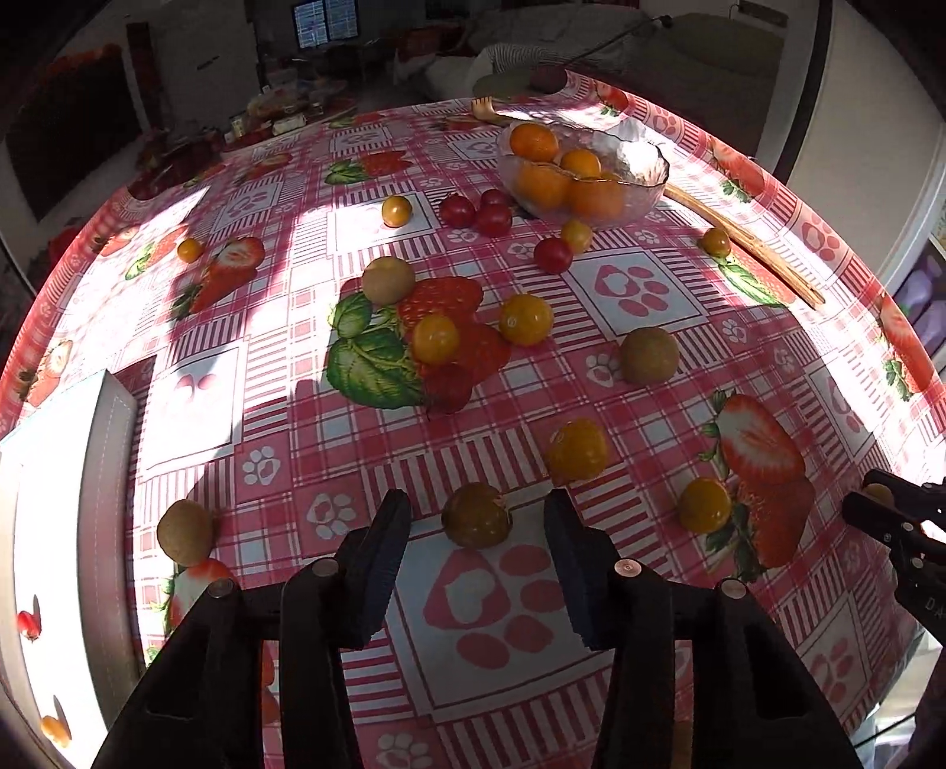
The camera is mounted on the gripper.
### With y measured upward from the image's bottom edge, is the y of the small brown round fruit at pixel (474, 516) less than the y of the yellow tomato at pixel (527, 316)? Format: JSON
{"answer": "yes"}

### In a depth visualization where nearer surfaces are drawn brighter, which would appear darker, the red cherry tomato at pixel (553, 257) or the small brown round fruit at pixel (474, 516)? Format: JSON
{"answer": "the red cherry tomato"}

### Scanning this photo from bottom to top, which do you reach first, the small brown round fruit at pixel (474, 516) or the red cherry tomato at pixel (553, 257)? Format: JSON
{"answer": "the small brown round fruit"}

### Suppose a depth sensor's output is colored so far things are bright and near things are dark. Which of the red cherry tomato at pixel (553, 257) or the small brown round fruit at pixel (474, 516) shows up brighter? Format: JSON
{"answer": "the red cherry tomato"}

